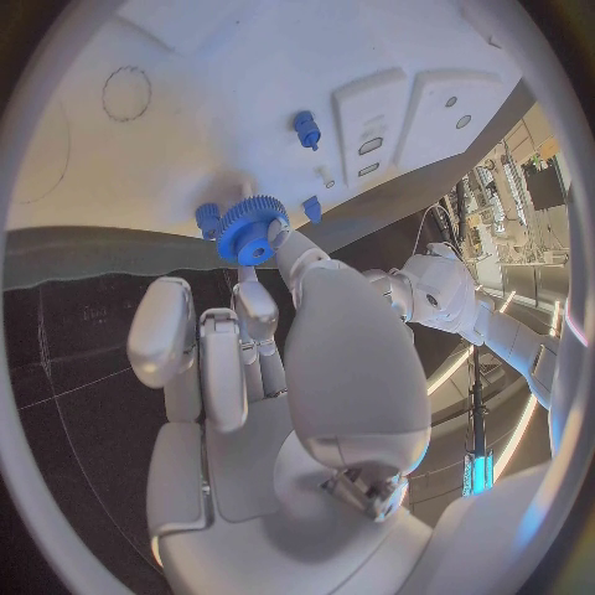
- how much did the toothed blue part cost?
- can't tell from the photo
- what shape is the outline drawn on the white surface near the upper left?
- roughly a circle
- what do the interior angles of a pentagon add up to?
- the interior angles of a pentagon add up to 540 degrees.
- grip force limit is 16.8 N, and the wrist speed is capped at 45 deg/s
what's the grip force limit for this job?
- 16.8 N
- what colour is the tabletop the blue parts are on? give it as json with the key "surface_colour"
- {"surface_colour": "white"}
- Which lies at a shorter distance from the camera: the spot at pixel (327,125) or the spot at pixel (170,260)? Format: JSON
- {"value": "spot at pixel (327,125)"}
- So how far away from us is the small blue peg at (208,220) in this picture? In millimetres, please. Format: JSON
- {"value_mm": 126}
